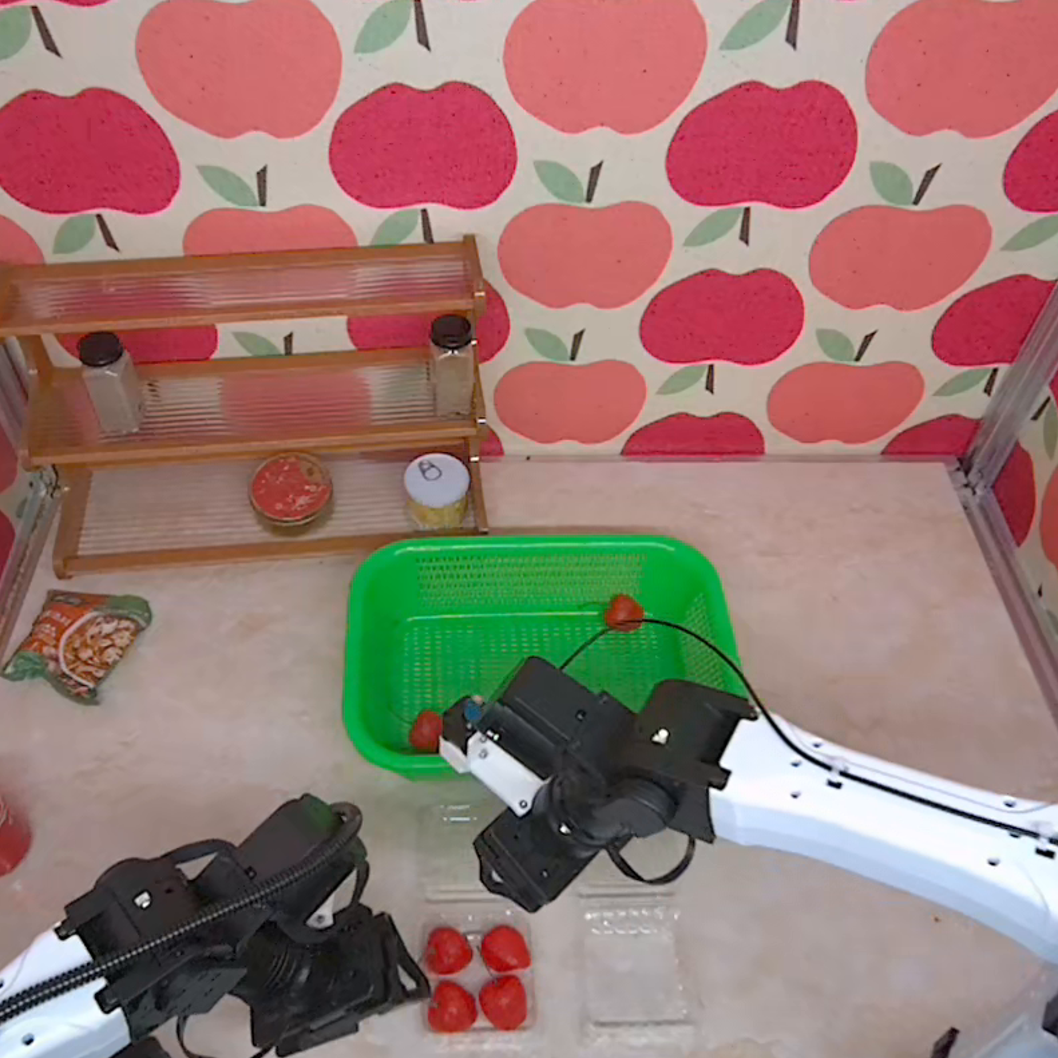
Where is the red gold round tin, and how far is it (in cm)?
(290, 492), 113.8 cm
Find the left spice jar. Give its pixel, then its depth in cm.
(104, 359), 98.6 cm
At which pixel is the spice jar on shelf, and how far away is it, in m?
(452, 351), 1.002 m
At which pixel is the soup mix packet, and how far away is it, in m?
(79, 642), 1.040 m
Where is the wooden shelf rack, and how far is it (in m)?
(186, 408), 1.168 m
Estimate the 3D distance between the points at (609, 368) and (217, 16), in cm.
55.7
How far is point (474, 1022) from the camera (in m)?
0.82
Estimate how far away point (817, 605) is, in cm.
110.0
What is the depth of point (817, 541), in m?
1.16
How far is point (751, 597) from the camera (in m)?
1.10
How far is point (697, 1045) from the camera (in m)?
0.81
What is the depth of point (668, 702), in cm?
57.4
